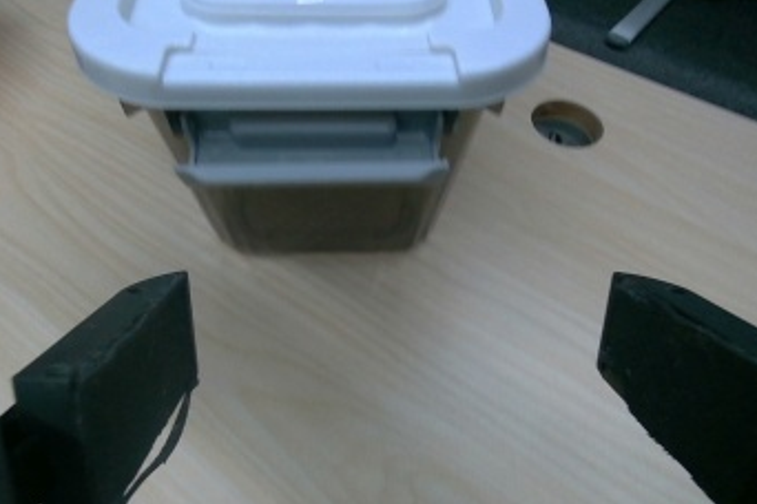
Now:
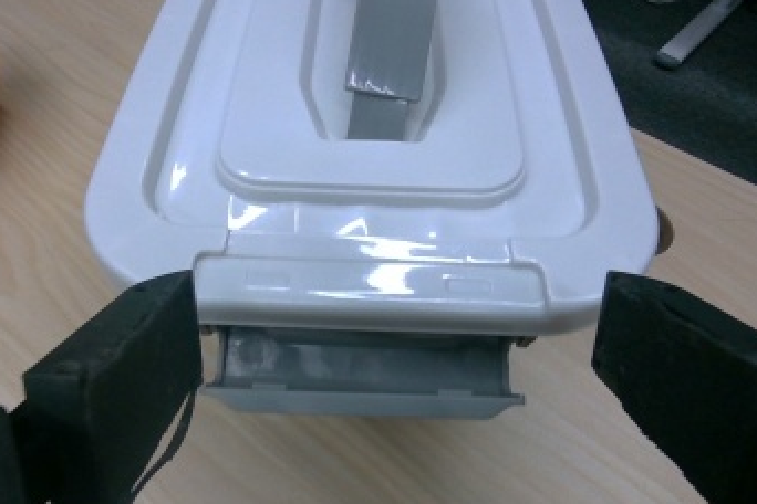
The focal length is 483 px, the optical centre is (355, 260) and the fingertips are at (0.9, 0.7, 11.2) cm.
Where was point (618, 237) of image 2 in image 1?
[518, 28]
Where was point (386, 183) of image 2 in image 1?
[327, 3]
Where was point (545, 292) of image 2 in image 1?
[458, 66]
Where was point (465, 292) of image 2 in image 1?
[392, 69]
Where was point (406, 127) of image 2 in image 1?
out of view
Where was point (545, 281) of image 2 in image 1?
[457, 60]
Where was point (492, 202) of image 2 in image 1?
[416, 17]
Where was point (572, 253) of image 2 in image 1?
[480, 41]
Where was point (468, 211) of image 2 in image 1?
[396, 24]
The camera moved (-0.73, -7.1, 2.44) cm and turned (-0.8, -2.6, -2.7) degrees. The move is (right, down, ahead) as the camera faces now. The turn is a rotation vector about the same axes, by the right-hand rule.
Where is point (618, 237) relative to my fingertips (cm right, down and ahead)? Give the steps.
In image 1: (518, 28)
Lens distortion: small
With the camera's turn undone = (518, 28) rotated by (0.8, 2.6, 2.7) degrees = (555, 24)
Shift in y = 24 - 237 = -213 px
Pixels from centre = 24 - 260 = -236 px
Depth = (focal length * move down - pixels from centre * move ahead) / shift = (483 * (-7.1) - (-236) * 2.44) / (-213) = (-3429.3 - (-575.84)) / (-213) = -2853.46 / (-213) = 13.4 cm
Right of the camera = (x - centre x) * depth / focal length = (618 - 355) * 13.4 / 483 = 7.3 cm
Down from the camera = (y - centre y) * depth / focal length = (237 - 260) * 13.4 / 483 = -0.6 cm
From the fingertips = (right, down, depth) - fingertips = (7.3, -0.6, 13.4) - (0.9, 0.7, 11.2) = (6.4, -1.3, 2.2) cm
Would closing now pinch that exact spot? no
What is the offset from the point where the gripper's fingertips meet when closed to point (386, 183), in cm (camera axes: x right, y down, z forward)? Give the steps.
In image 1: (327, 3)
Lens distortion: small
With the camera's turn undone = (327, 3) rotated by (0.8, 2.6, 2.7) degrees = (361, -6)
Shift in y = -6 - 183 = -189 px
Pixels from centre = -6 - 260 = -266 px
Depth = (focal length * move down - pixels from centre * move ahead) / shift = (483 * (-7.1) - (-266) * 2.44) / (-189) = (-3429.3 - (-649.04)) / (-189) = -2780.26 / (-189) = 14.7 cm
Right of the camera = (x - centre x) * depth / focal length = (386 - 355) * 14.7 / 483 = 0.9 cm
Down from the camera = (y - centre y) * depth / focal length = (183 - 260) * 14.7 / 483 = -2.3 cm
From the fingertips = (right, down, depth) - fingertips = (0.9, -2.3, 14.7) - (0.9, 0.7, 11.2) = (0.0, -3.0, 3.5) cm
Would closing now pinch that exact spot? no
